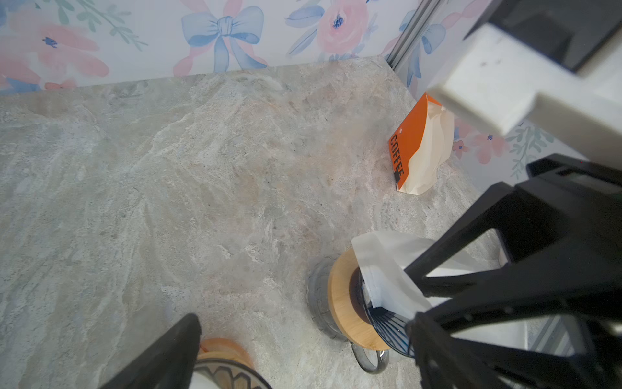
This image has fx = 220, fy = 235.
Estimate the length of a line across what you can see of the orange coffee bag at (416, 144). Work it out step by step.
Actual size ≈ 11.7 cm
Edges: (396, 130), (441, 163)
Size in the image = sqrt((441 - 396)^2 + (163 - 130)^2) = 56 px
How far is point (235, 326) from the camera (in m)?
0.282
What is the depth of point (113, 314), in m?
0.252
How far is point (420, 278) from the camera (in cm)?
14.1
